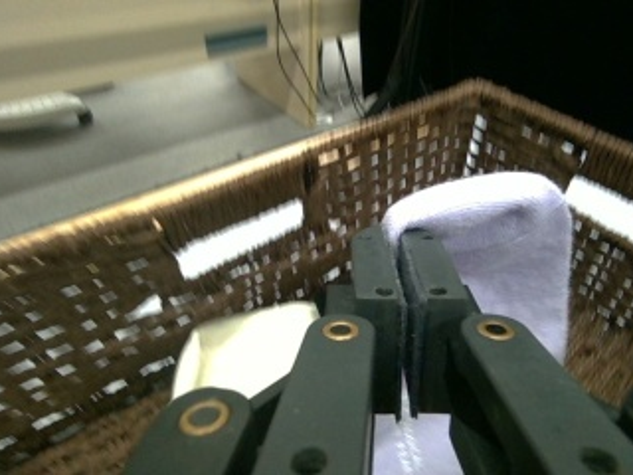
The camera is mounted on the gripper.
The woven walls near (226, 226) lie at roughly 23 centimeters from the camera.
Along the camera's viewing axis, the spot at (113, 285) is 20 centimeters out.
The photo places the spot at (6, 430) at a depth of 21 centimeters.
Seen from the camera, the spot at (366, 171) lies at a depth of 27 centimeters.
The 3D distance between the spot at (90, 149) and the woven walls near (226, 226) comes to 163 centimeters.
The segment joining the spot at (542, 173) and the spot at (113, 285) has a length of 26 centimeters.
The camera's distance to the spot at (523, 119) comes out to 27 centimeters.
